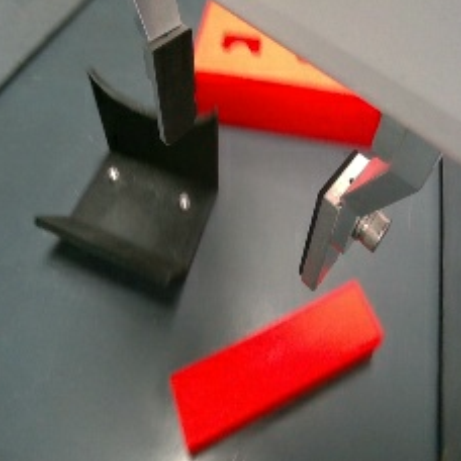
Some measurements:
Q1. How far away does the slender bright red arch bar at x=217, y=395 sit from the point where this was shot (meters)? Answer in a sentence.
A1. Seen from the camera, the slender bright red arch bar at x=217, y=395 lies at a depth of 0.208 meters.

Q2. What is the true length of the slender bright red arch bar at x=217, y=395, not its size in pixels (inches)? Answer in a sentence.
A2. The real-world length of the slender bright red arch bar at x=217, y=395 comes to approximately 6.0 inches.

